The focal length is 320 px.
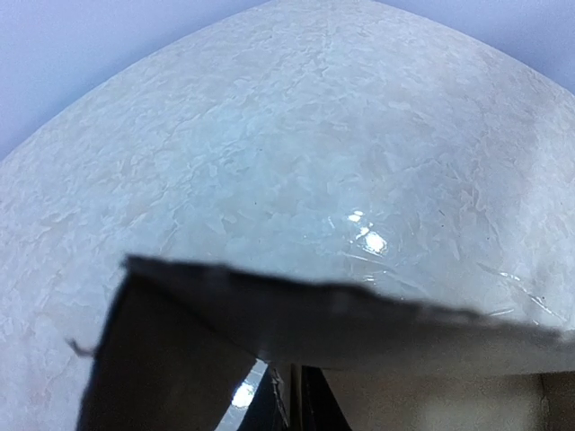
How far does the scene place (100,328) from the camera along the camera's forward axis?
7.74 inches

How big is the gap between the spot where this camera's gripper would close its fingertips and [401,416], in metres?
0.12

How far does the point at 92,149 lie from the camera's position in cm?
30.6

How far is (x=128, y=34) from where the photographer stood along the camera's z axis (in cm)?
39.3

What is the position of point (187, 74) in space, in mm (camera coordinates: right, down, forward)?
(-133, -186, 375)

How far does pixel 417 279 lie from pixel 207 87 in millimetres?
310

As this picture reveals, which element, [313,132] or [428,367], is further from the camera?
[313,132]

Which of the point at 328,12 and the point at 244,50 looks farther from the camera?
the point at 328,12

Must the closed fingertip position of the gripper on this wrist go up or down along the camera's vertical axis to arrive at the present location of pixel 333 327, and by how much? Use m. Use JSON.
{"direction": "down", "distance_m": 0.021}

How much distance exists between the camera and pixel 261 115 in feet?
1.03

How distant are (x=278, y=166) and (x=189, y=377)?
183mm

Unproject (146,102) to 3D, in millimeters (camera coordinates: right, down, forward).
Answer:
(-174, -139, 347)

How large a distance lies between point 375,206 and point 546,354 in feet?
0.60

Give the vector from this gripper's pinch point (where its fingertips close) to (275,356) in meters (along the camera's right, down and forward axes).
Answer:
(-0.009, 0.037, 0.092)

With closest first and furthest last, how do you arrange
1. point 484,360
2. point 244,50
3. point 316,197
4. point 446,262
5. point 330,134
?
point 484,360 < point 446,262 < point 316,197 < point 330,134 < point 244,50

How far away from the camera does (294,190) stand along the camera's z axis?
0.844 ft

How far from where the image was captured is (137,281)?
0.714 ft

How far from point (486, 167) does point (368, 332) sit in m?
0.20

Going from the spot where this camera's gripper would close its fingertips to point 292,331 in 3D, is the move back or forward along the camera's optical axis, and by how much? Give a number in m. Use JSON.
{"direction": "forward", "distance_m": 0.100}

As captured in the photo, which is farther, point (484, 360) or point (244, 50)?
point (244, 50)

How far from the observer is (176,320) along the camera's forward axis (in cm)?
20.1

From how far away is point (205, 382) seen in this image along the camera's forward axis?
0.18m

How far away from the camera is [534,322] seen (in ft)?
0.59

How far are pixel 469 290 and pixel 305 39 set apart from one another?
0.39 m

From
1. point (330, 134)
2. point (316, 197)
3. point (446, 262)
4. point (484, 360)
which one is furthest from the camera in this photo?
point (330, 134)

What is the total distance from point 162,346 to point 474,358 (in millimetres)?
211

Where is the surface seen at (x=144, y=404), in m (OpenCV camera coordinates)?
(-0.094, 0.123, 0.167)
